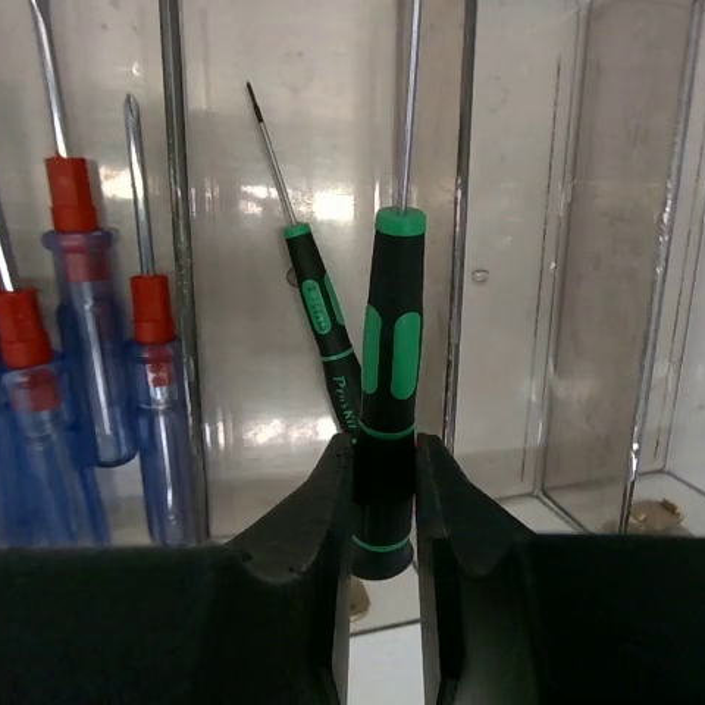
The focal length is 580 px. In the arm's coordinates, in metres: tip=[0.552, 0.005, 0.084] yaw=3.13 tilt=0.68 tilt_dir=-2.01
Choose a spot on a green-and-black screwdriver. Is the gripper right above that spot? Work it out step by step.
Green-and-black screwdriver: pixel (319, 300)
Where the gripper would land: (317, 371)
Gap right in the image ~ 0.001 m
Gap up in the image ~ 0.028 m
Image right, in the arm's axes = (cos(yaw), sin(yaw)) = (cos(3.13), sin(3.13)) = (-1.000, 0.012)
Image up, in the arm's axes = (-sin(yaw), cos(yaw)) = (-0.012, -1.000)
Move = gap right * image right + gap up * image up = 0.001 * (-1.000, 0.012) + 0.028 * (-0.012, -1.000) = (-0.001, -0.028) m
Target = tip + move = (0.552, 0.005) + (-0.001, -0.028) = (0.551, -0.023) m
Length of the move = sqrt((-0.001)**2 + (-0.028)**2) = 0.028 m
Lined up (within 0.02 m)? 0.028 >= 0.02, so no
